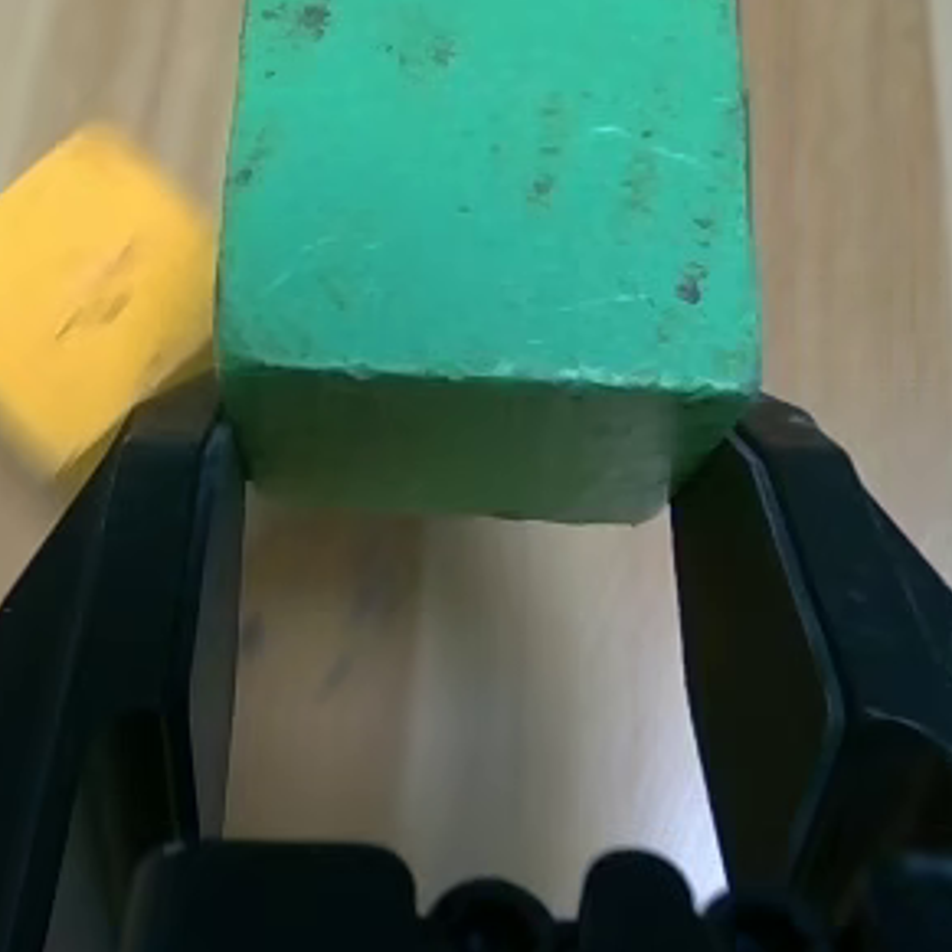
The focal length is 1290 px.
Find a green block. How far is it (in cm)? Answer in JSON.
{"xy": [489, 309], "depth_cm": 9.1}
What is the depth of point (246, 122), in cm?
9.7
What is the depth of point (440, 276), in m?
0.092
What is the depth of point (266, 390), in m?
0.095
